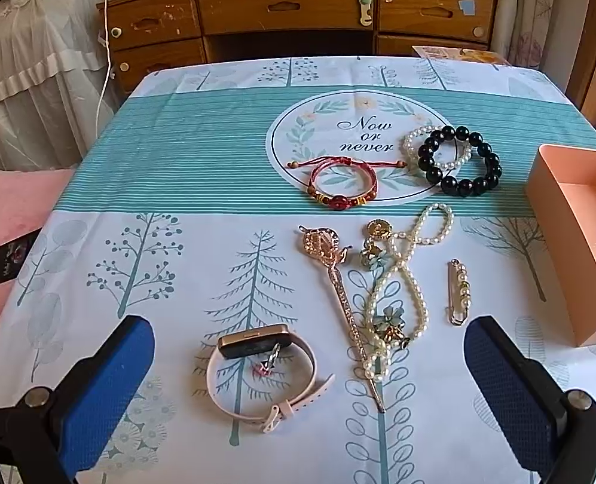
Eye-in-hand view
Depth ordering question: pixel (580, 78) in front of pixel (414, 413) relative to the camera?
nope
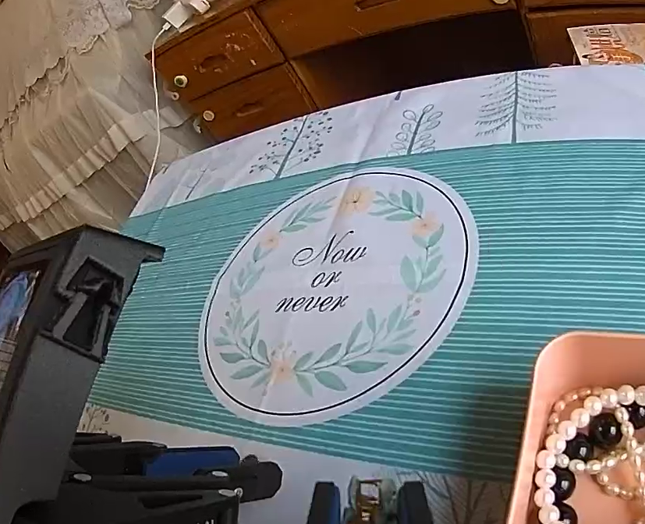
Depth ordering question: pixel (340, 162) in front of pixel (28, 69) relative to the camera?
yep
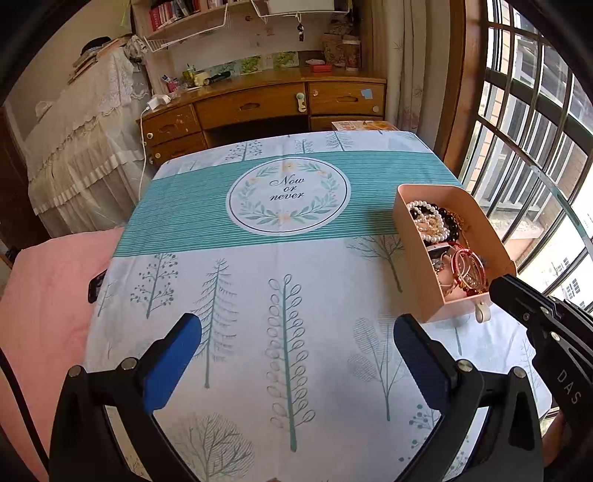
Depth ordering question: pixel (370, 390) in front of pixel (215, 104) relative to the camera?
yep
